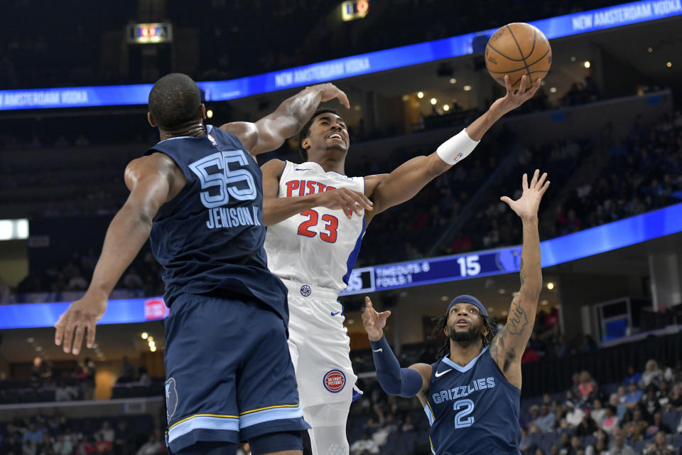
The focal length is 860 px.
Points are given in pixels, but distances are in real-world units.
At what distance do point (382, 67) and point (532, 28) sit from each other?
23.4 meters

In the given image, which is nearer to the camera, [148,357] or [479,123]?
[479,123]

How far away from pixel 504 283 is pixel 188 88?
23674 millimetres

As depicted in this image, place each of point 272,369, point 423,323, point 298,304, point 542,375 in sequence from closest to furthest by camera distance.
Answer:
point 272,369 → point 298,304 → point 542,375 → point 423,323

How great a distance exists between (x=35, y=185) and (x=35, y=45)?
6.34 meters

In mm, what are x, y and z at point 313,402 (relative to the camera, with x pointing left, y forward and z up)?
(163, 5086, -1037)

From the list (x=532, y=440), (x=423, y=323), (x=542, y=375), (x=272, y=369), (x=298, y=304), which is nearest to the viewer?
(x=272, y=369)

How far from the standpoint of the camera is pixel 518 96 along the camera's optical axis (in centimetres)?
537

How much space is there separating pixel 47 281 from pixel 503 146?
16264 mm

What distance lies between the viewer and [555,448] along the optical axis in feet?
48.5

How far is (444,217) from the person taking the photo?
1052 inches

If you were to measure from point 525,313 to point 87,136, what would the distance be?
31.3 m

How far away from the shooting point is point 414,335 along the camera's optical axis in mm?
29203

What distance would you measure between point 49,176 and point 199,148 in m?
31.5

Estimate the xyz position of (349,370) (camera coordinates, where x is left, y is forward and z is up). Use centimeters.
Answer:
(-5, 524, -88)

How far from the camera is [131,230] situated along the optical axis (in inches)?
116

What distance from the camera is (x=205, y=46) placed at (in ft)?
118

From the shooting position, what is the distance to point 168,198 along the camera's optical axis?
328 centimetres

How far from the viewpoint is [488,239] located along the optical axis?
77.8ft

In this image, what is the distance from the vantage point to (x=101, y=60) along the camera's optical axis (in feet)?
118

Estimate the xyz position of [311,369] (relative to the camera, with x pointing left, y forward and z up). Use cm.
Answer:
(18, 511, -85)

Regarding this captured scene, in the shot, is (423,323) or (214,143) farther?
(423,323)

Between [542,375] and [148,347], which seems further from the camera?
[148,347]
